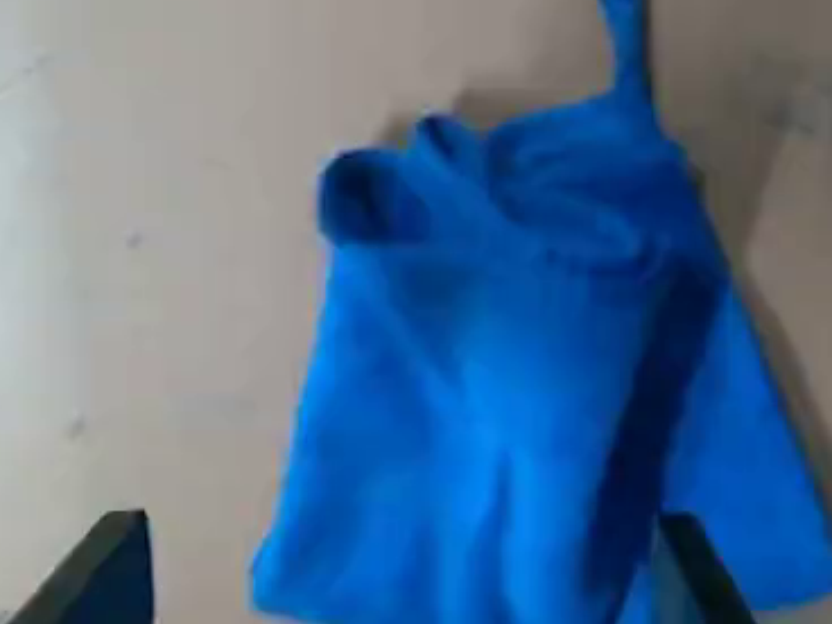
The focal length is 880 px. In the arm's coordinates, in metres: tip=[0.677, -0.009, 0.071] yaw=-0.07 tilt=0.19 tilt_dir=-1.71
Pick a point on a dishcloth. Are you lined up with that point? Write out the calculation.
Dishcloth: at (518, 417)
Going straight down, the gripper lands at: (422, 383)
Error right in the picture ≈ 0.022 m
Error up in the picture ≈ -0.005 m
Picture right, in the arm's axes = (cos(yaw), sin(yaw)) = (cos(-0.07), sin(-0.07)) = (0.998, -0.070)
Picture up, in the arm's axes = (-sin(yaw), cos(yaw)) = (0.070, 0.998)
Move = error right × picture right + error up × picture up = 0.022 × (0.998, -0.070) + (-0.005) × (0.070, 0.998) = (0.022, -0.007) m
Target = tip + move = (0.677, -0.009) + (0.022, -0.007) = (0.699, -0.016) m
Distance to move = √(0.022² + (-0.007)²) = 0.023 m
Lined up (within 0.02 m)? 0.023 ≥ 0.02, so no
